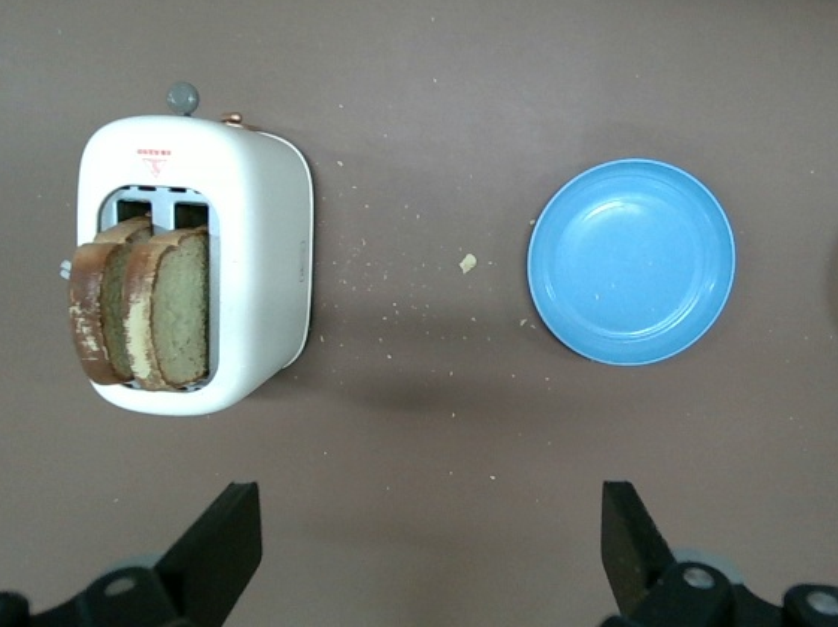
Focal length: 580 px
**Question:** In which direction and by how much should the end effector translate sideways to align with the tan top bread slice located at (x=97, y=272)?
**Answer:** 221 mm to the left.

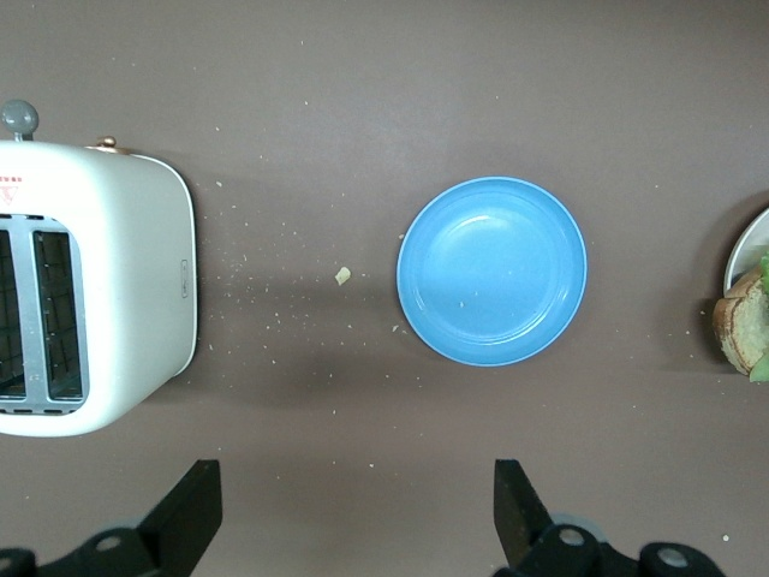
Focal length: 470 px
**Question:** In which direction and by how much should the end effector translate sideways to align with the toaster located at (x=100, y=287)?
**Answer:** 198 mm to the left.

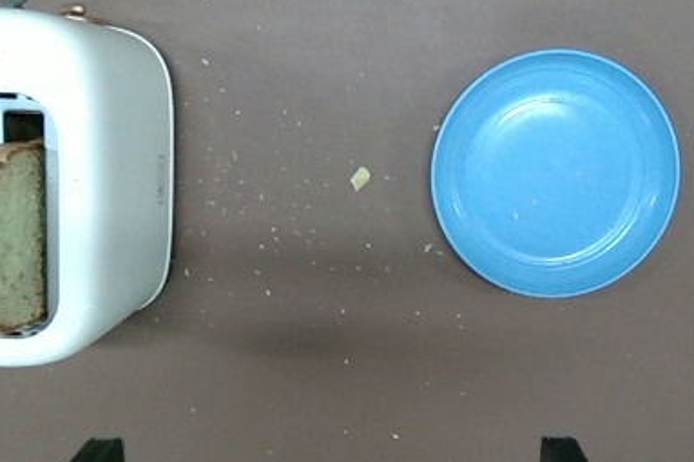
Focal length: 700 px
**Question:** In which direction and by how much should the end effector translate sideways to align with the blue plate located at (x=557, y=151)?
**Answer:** 154 mm to the right.

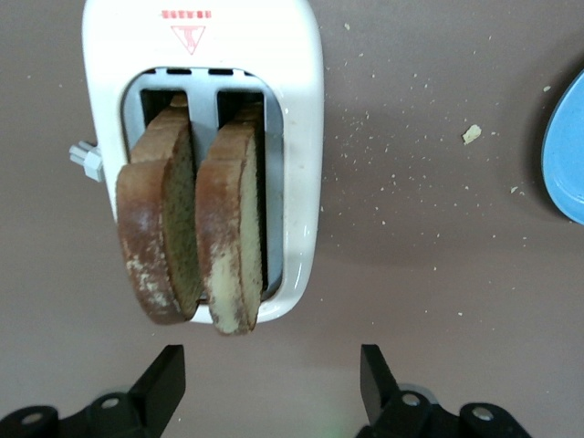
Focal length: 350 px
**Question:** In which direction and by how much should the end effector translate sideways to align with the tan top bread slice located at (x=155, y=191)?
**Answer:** 49 mm to the left.

